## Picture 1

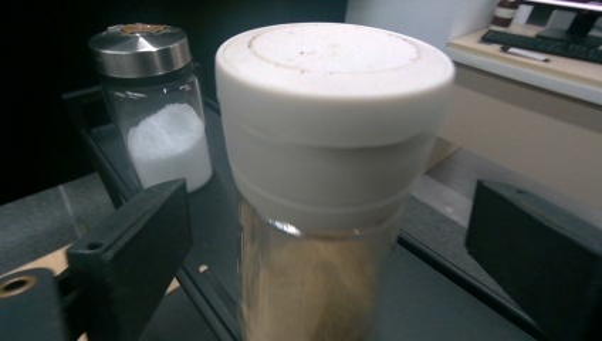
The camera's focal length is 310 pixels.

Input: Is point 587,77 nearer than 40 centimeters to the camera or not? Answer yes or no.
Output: No.
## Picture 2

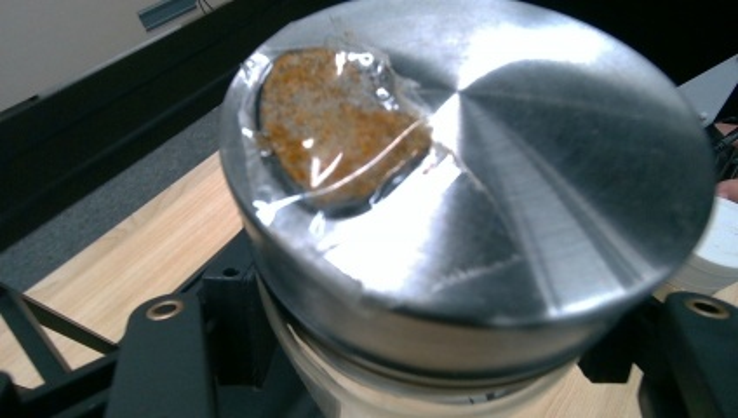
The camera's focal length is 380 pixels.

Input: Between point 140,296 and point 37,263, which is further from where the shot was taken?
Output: point 37,263
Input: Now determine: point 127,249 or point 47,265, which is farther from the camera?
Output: point 47,265
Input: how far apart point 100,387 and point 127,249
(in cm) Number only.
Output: 40.8
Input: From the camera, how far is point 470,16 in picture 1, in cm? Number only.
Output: 120.4
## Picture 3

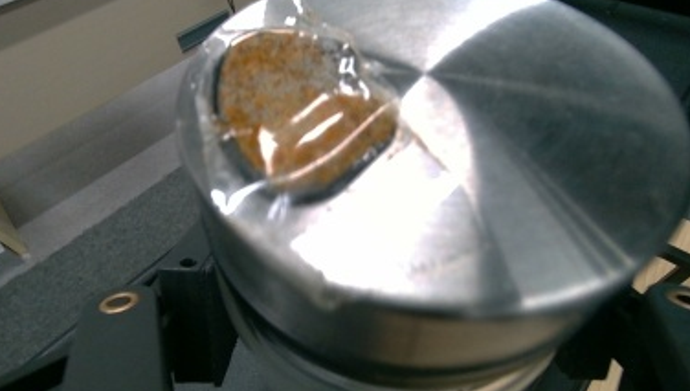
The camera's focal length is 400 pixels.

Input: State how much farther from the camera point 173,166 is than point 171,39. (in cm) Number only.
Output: 26.0
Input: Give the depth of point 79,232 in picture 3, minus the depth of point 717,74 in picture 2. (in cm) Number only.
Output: 92.1
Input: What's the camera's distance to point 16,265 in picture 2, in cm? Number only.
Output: 114.2
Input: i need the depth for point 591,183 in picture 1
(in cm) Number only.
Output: 106.4
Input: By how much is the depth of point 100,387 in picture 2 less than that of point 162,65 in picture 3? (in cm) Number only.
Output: 123.0
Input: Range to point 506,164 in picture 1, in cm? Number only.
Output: 124.6
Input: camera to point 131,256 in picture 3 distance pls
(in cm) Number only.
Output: 125.4
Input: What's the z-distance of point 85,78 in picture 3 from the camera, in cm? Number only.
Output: 115.5
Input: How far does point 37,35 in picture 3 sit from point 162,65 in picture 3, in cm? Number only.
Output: 34.5
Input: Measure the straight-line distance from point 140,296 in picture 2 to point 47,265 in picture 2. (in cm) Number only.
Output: 106.4
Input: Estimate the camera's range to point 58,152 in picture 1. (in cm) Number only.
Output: 112.1
